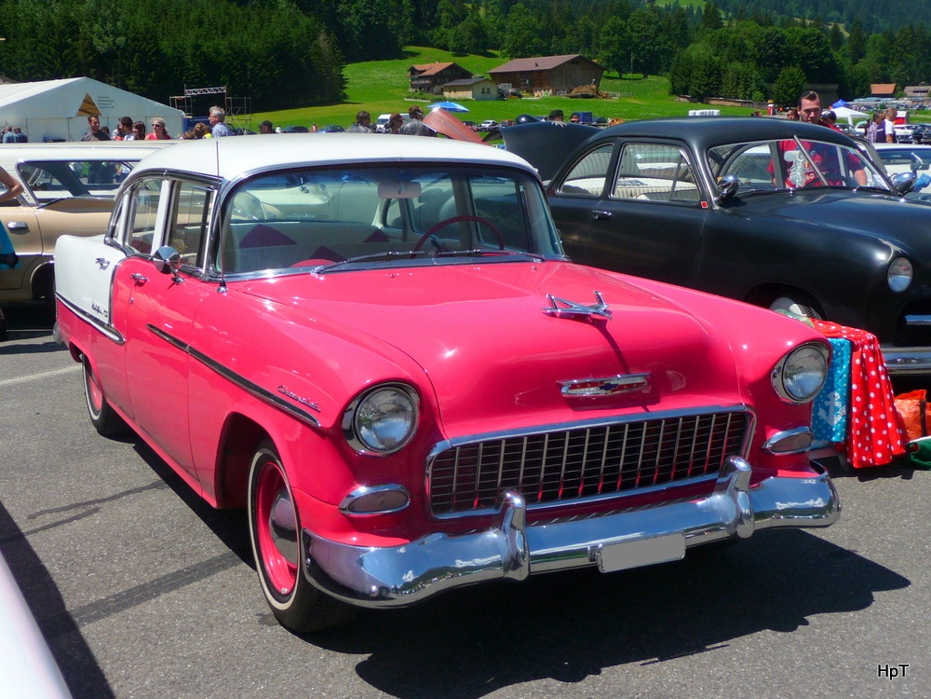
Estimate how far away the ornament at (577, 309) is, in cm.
361.0
